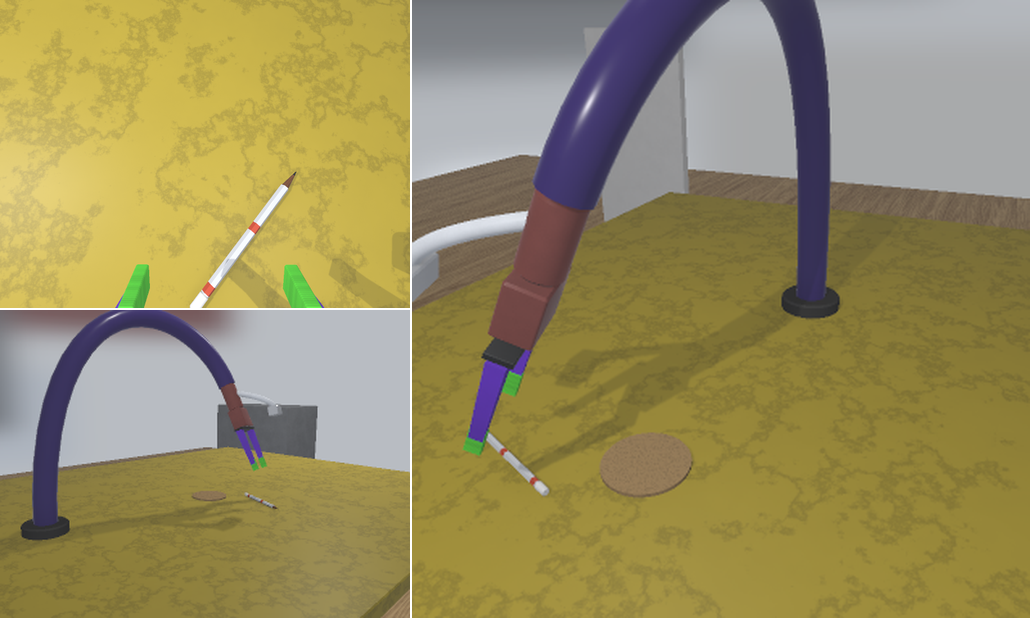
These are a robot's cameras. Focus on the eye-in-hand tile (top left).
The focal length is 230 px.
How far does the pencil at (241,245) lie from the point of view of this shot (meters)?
~0.198 m

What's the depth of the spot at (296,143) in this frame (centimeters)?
~23.5 cm

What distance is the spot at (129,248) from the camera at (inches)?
~7.8 in

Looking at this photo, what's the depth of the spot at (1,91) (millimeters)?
~222 mm

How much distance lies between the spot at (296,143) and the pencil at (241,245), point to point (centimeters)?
~11.4 cm

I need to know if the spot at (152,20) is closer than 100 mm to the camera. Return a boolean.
false

